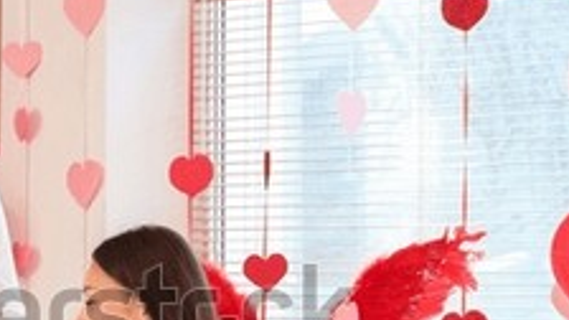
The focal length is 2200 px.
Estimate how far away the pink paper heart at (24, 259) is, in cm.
404.7
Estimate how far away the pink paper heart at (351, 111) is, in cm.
382.2
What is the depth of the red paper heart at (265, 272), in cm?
383.4
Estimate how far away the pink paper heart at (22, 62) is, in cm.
405.5
